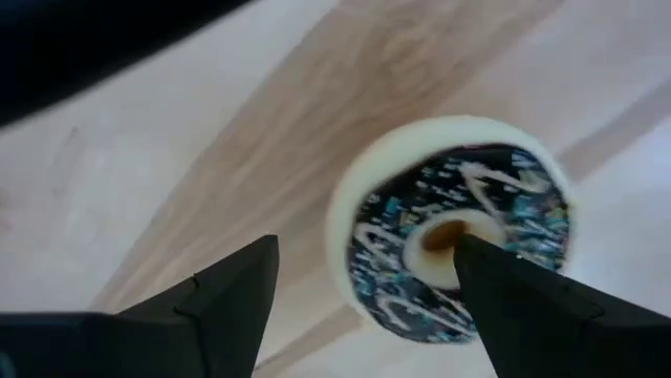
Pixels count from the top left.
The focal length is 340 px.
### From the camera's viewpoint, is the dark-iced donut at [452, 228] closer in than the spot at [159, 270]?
Yes.

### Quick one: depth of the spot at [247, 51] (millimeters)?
~109 millimeters.

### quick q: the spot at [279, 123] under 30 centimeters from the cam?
Yes.

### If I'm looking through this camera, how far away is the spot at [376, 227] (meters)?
~0.104 meters.

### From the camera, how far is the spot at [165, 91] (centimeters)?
~11.6 centimeters.

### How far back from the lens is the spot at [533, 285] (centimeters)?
~7.1 centimeters.

